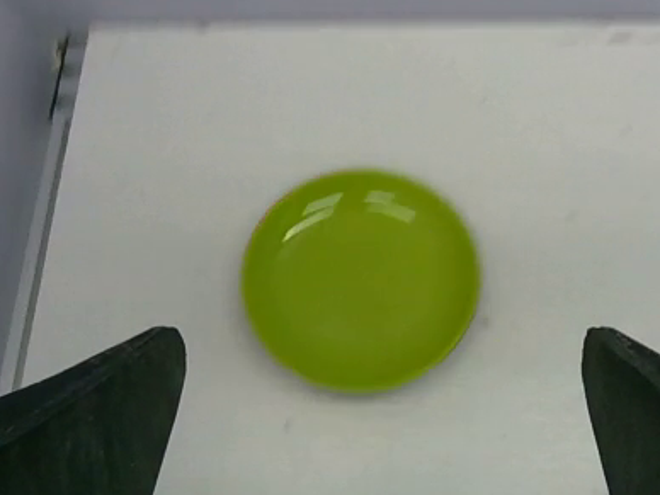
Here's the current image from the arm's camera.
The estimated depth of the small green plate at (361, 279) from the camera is 17 inches.
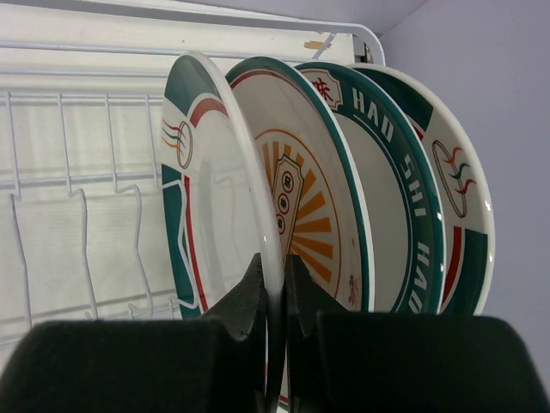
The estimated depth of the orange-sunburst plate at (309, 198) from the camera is 6 inches.
